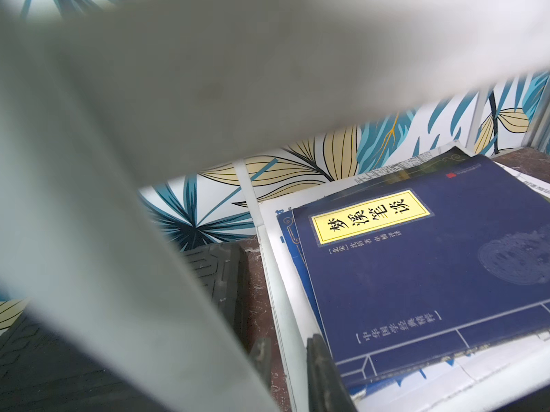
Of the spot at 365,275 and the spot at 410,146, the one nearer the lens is the spot at 365,275.
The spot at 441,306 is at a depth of 12.4 cm.
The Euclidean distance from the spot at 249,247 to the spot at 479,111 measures 61.2 cm.
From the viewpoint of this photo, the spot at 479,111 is 51.3 cm away.
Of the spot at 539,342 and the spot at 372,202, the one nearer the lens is the spot at 539,342.
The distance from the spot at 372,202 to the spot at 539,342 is 12.5 cm.
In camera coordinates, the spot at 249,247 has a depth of 50.2 cm.
